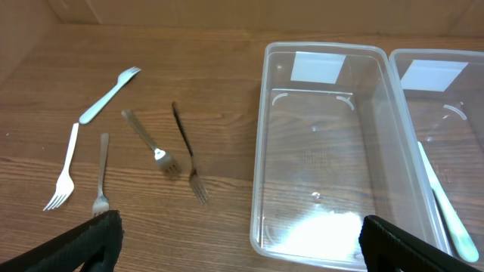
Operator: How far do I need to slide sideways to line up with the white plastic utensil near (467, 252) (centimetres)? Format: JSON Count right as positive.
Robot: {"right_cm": 28.7}
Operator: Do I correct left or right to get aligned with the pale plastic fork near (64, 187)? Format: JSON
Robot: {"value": "left"}
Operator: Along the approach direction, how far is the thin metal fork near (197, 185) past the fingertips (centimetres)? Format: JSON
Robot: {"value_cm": 23.2}
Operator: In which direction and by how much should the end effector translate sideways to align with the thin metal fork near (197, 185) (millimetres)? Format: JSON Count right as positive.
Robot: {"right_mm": -68}
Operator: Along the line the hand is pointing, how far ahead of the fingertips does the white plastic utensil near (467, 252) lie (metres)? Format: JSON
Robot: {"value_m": 0.144}
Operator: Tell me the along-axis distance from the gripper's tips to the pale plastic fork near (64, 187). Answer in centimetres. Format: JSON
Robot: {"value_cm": 23.1}
